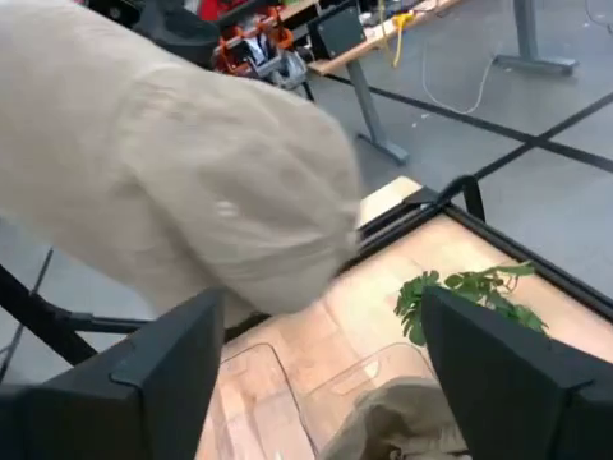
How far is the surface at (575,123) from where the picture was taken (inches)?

89.2 in

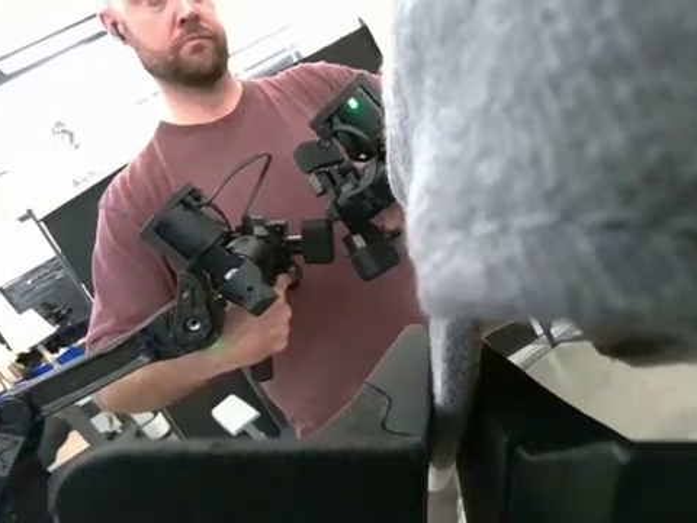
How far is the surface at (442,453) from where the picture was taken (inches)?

3.1 in

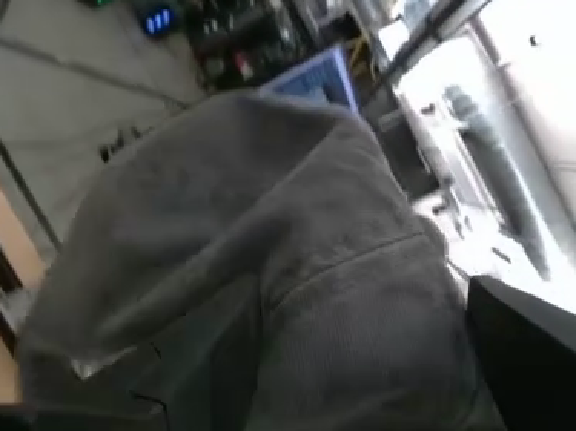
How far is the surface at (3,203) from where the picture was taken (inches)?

34.4 in

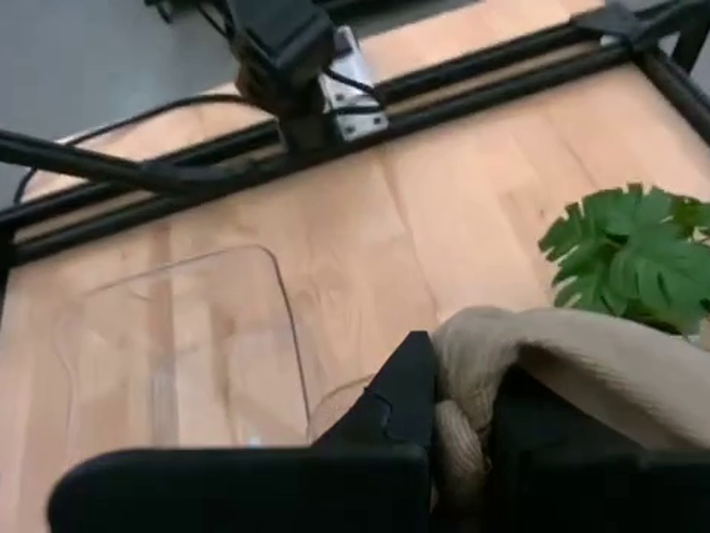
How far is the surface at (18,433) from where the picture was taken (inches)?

17.4 in

